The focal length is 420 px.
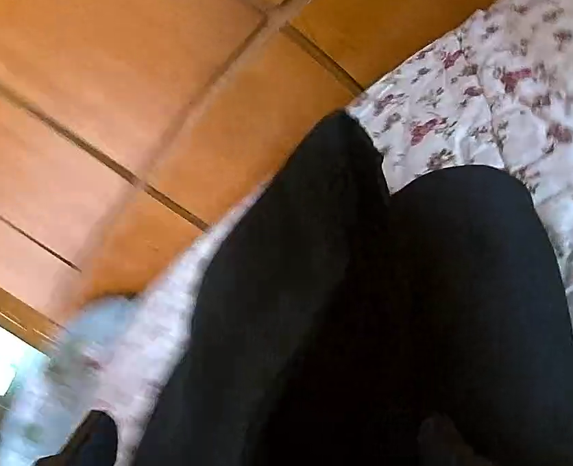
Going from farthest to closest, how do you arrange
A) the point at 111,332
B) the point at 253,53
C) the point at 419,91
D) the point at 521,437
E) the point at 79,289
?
1. the point at 79,289
2. the point at 111,332
3. the point at 253,53
4. the point at 419,91
5. the point at 521,437

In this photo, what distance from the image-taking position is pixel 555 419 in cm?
9.5

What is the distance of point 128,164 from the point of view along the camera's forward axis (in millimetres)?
708

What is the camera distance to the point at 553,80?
228 millimetres

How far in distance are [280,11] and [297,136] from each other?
0.19 metres

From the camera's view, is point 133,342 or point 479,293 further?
point 133,342

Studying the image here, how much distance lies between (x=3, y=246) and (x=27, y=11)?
68.3 centimetres

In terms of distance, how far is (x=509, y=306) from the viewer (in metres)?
0.13

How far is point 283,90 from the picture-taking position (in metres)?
0.57

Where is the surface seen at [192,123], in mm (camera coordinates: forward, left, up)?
(631, 143, 173)

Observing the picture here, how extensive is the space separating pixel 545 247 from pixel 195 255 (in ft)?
1.88

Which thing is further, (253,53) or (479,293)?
(253,53)

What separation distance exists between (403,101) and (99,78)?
470 mm

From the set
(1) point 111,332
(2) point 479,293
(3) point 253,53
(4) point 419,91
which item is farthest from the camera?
(1) point 111,332

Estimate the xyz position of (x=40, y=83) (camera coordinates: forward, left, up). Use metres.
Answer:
(0.610, 0.416, 0.276)

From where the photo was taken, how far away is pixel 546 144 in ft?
0.66

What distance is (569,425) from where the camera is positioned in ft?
0.32

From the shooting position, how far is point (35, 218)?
2.803 feet

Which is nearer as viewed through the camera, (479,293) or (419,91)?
(479,293)

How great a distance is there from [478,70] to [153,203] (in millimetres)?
609

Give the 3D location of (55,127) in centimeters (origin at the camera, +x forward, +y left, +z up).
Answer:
(67.2, 41.3, 20.7)

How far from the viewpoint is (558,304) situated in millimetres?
123

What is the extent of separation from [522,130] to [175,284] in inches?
21.90
